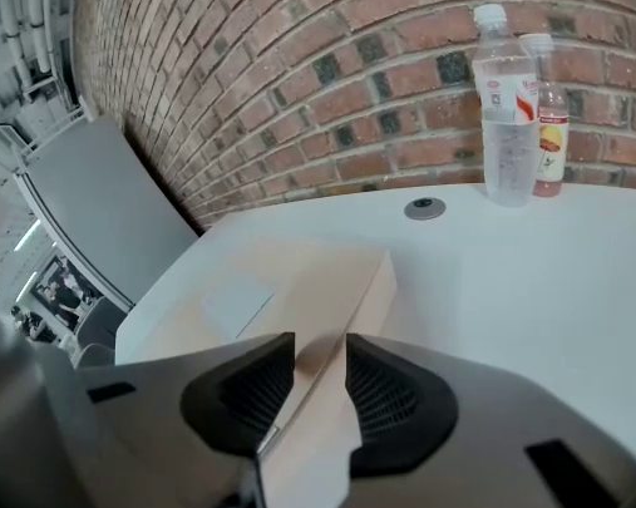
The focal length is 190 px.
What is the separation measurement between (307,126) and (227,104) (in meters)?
0.224

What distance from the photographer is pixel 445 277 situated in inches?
6.60

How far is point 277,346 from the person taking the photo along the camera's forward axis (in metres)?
0.097

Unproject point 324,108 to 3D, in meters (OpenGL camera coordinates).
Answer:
(0.011, 0.256, -0.279)

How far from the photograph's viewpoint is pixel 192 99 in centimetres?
36.8

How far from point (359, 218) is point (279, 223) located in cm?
20.4

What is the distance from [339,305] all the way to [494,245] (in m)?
0.182

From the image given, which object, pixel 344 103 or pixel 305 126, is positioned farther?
pixel 305 126

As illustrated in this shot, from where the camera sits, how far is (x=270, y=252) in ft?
0.622

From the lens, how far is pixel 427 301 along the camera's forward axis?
0.532 ft

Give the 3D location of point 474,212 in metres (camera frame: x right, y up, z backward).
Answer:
(0.203, 0.051, -0.200)

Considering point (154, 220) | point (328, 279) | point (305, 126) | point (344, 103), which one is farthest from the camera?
point (154, 220)

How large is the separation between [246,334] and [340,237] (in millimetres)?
200

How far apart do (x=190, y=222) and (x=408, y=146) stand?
1.253 meters

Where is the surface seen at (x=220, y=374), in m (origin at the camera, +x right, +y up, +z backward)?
(-0.037, -0.046, -0.061)

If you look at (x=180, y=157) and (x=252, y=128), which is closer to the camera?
(x=252, y=128)

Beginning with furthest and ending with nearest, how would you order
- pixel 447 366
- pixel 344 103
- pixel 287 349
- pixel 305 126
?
1. pixel 305 126
2. pixel 344 103
3. pixel 287 349
4. pixel 447 366

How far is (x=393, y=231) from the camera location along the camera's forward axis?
0.247 metres

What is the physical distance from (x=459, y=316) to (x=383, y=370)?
11.1 cm

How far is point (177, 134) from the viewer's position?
1.659 feet

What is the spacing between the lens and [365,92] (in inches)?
9.10

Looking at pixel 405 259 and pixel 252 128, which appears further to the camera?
pixel 252 128

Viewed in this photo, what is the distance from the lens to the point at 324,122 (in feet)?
0.983
